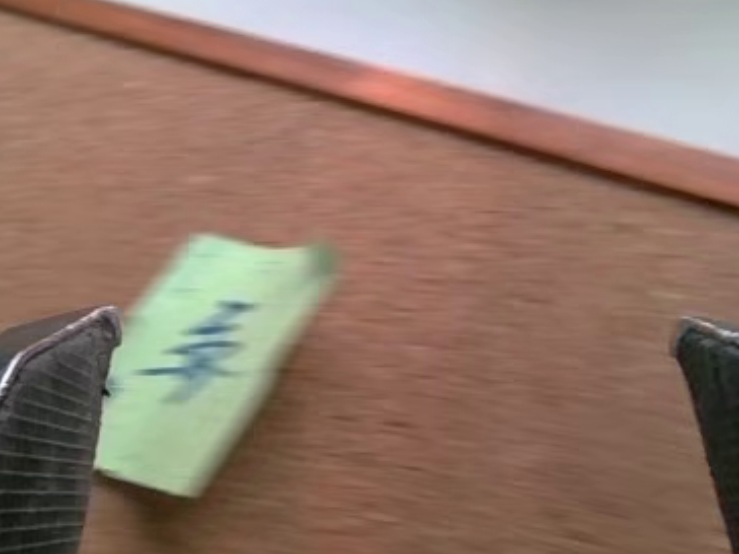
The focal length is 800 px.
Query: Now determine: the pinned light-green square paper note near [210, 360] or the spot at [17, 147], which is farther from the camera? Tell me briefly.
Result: The spot at [17, 147], by depth.
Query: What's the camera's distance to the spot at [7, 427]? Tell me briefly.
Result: The spot at [7, 427] sits about 2.7 inches away.
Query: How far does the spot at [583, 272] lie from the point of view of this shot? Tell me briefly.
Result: 7.8 inches, roughly.
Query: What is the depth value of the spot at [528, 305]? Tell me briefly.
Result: 7.6 inches from the camera.
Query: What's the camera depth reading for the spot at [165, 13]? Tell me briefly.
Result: 11.7 inches or so.
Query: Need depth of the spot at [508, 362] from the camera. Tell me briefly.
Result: The spot at [508, 362] sits about 7.2 inches away.
